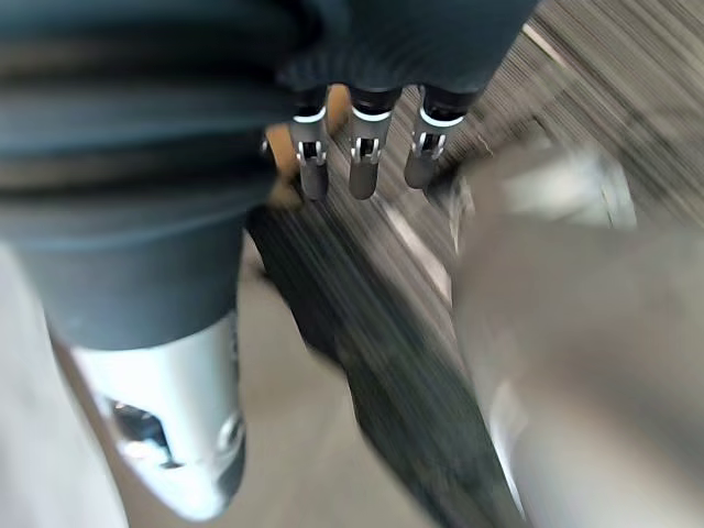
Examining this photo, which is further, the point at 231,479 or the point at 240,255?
the point at 231,479

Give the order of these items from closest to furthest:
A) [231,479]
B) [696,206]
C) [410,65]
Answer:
[410,65] → [231,479] → [696,206]

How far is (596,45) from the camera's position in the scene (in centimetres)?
52.9

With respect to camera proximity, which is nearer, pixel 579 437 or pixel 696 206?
pixel 579 437

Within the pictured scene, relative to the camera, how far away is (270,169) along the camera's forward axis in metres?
0.064

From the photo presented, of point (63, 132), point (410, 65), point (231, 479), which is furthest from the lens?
point (231, 479)

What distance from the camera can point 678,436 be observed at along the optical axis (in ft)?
0.354

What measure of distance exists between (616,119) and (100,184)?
70.2 centimetres

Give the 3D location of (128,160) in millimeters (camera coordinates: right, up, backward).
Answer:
(-32, 17, -49)

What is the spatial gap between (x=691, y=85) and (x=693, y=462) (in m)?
0.650

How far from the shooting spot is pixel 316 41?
2.25 inches

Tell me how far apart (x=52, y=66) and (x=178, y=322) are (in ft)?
0.149

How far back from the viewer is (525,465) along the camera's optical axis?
0.138 m

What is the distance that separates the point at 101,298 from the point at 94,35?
4.1 cm

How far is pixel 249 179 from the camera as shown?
0.061 meters

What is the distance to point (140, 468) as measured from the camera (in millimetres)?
86

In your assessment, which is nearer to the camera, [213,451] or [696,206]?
[213,451]

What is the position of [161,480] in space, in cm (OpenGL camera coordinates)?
(-4.9, -5.5, -8.9)

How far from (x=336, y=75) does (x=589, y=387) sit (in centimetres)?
14.9

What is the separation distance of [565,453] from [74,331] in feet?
0.520

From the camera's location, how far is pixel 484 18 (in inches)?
2.44

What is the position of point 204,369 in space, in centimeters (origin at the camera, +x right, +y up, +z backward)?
(-3.2, -2.1, -7.7)

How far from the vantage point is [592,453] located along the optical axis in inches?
4.62
